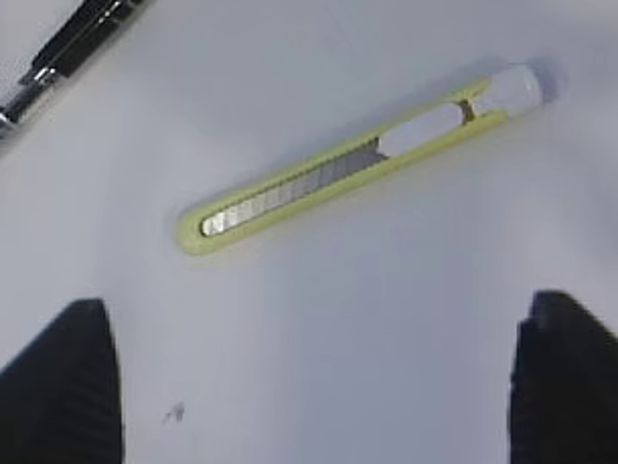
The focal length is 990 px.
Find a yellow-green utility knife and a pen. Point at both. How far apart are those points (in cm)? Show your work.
Yellow-green utility knife: pixel (501, 98), depth: about 30.5 cm
Pen: pixel (114, 3), depth: about 33.8 cm
Difference in the image plane: about 13.0 cm
Depth difference = 33.8 - 30.5 = 3.3 cm
Straight-line distance = sqrt(difference in the image plane^2 + depth difference^2) = sqrt(13.0^2 + 3.3^2) = 13.4 cm
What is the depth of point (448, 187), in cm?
31.7
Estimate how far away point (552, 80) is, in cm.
31.4
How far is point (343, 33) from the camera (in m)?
0.329
